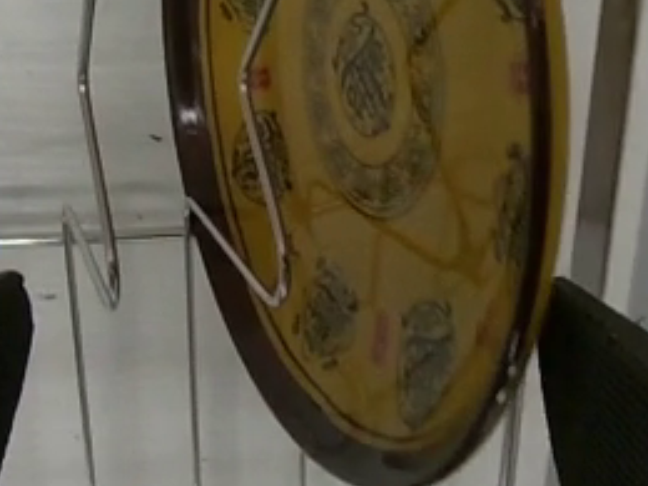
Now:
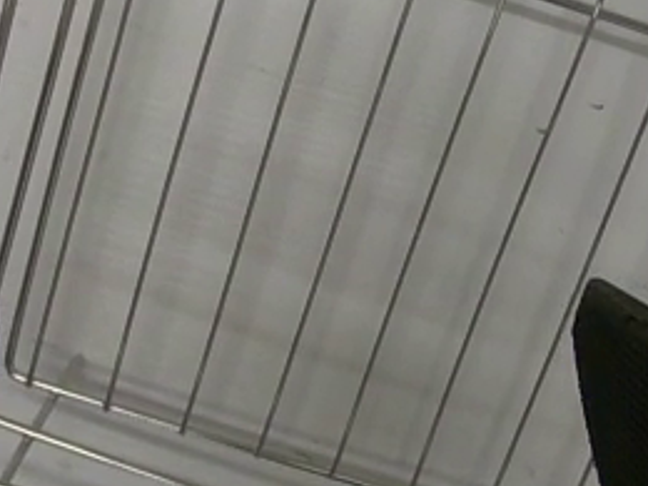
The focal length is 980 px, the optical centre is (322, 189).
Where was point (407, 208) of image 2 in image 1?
out of view
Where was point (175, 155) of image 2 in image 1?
out of view
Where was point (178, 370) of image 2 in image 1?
out of view
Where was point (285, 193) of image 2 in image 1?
out of view
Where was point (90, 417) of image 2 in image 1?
out of view
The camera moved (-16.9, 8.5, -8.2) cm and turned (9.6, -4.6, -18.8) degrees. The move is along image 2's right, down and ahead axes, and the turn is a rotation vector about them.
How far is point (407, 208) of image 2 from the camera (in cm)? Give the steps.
In image 1: out of view, so can't triangulate
Depth by eye: about 37.2 cm
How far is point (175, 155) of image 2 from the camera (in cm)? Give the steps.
In image 1: out of view, so can't triangulate
Depth by eye: about 37.1 cm
